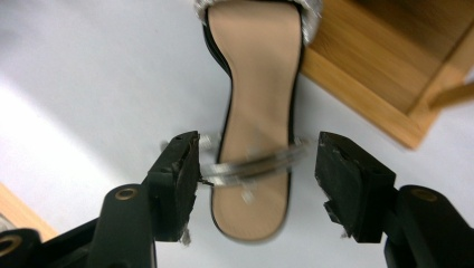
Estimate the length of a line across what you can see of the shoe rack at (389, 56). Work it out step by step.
Actual size ≈ 13.4 cm
Opposite edges: (304, 74), (466, 74)
Apparent size = 466 - 304 = 162 px
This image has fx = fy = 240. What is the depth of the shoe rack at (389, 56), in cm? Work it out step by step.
Distance from the camera = focal length · actual size / apparent size = 240 · 13.4 / 162 = 19.9 cm
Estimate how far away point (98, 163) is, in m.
0.219
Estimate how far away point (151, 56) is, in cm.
22.9
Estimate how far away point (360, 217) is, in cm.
7.3
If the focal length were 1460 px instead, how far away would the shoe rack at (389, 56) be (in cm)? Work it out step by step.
Distance from the camera = focal length · actual size / apparent size = 1460 · 13.4 / 162 = 120.8 cm
